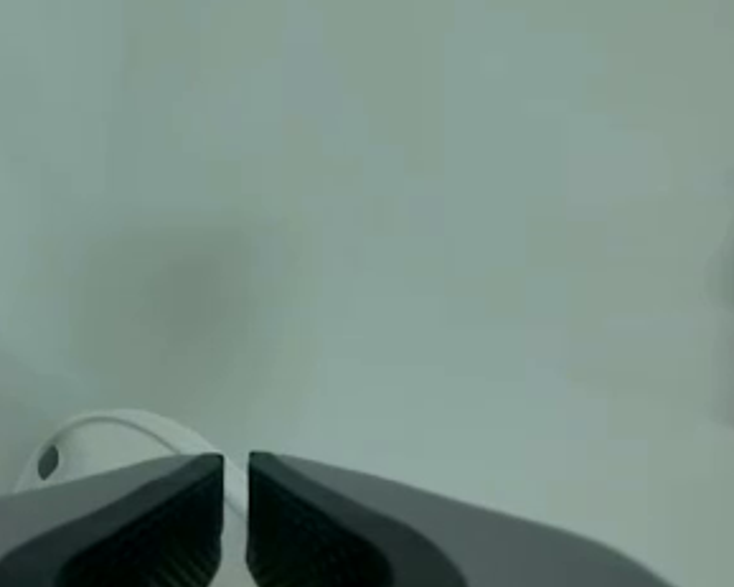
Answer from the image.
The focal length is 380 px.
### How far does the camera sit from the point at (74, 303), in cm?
67 cm.

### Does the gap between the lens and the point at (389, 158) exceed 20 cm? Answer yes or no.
Yes.

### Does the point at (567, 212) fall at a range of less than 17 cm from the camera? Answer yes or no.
No.

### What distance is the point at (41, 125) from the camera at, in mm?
514 mm.

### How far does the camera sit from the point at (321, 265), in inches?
18 in.

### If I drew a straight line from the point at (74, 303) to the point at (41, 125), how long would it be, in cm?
39 cm.

